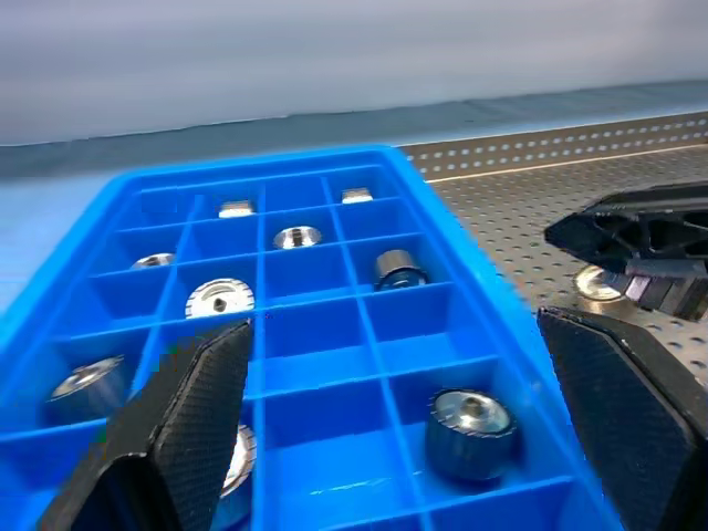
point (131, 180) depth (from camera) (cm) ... 31.6
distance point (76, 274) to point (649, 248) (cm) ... 26.9
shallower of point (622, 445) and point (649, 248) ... point (622, 445)
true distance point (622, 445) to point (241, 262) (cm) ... 21.4
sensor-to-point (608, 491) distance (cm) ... 7.8
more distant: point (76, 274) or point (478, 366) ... point (76, 274)
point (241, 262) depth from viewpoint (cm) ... 25.3
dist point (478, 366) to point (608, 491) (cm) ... 10.5
